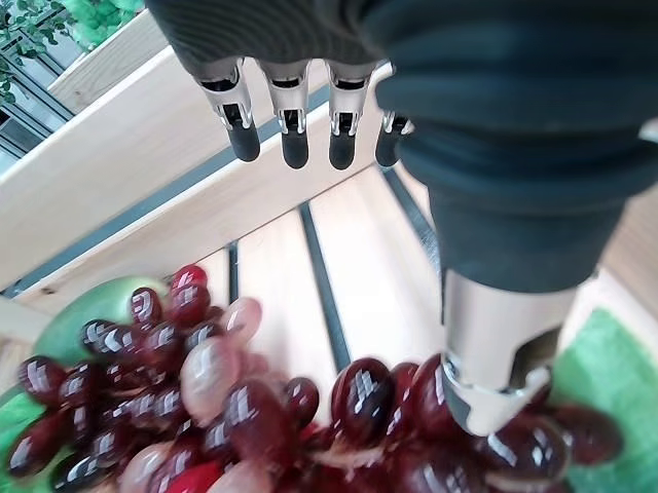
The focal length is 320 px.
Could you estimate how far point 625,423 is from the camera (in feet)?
0.336

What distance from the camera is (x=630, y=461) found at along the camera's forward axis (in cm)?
9.9

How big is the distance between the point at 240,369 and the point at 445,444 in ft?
0.274

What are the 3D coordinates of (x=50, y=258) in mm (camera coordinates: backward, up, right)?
(-262, 5, -230)

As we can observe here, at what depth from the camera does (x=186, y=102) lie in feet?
0.654

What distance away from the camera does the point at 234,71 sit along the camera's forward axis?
109 millimetres

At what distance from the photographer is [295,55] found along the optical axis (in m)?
0.077

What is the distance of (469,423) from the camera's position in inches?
3.26

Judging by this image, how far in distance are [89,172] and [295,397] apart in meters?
0.210

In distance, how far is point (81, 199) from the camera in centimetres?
23.2

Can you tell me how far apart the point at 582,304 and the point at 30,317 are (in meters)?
0.404

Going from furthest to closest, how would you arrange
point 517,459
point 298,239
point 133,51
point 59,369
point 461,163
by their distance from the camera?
point 133,51
point 298,239
point 59,369
point 517,459
point 461,163

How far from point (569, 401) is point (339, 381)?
7.8 centimetres

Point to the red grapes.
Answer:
(248, 402)

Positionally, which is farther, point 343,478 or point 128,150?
point 128,150

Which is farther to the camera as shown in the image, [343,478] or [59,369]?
[59,369]

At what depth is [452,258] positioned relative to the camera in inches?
2.41

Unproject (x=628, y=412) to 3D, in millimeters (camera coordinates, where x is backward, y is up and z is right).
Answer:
(-104, -48, 94)
